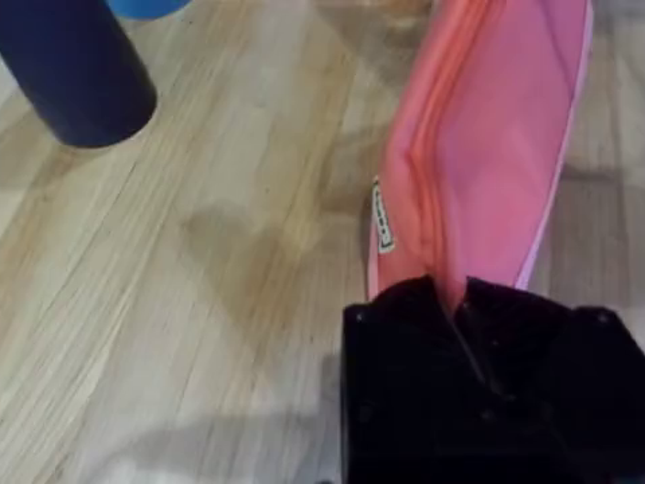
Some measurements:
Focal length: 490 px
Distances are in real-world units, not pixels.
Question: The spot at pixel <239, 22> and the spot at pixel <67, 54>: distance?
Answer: 14.5 cm.

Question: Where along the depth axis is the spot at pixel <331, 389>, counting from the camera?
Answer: 25.2 cm.

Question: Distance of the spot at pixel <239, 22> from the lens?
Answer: 37.6 cm.

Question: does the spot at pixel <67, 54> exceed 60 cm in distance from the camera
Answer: No.

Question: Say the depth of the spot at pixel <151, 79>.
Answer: 33.9 cm.

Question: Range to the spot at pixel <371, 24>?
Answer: 37.2 cm.

